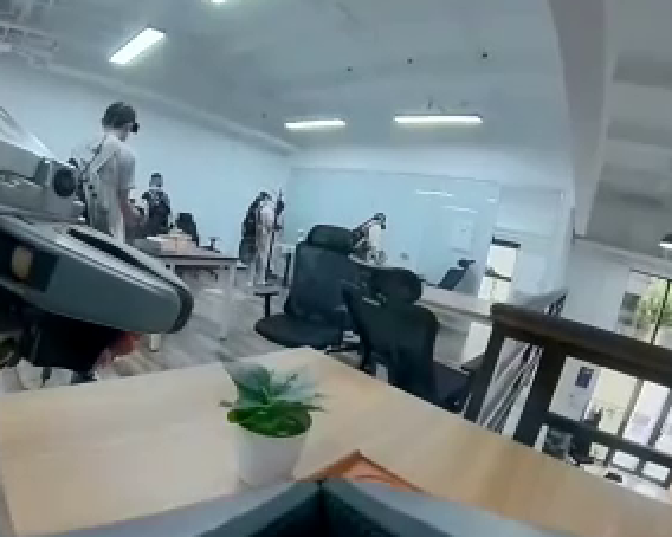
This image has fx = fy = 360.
Is the white pot out past 0.56 m from the camera? Reply YES or NO. (Use "skip" if it's out of view.) NO
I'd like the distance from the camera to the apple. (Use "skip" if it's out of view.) skip
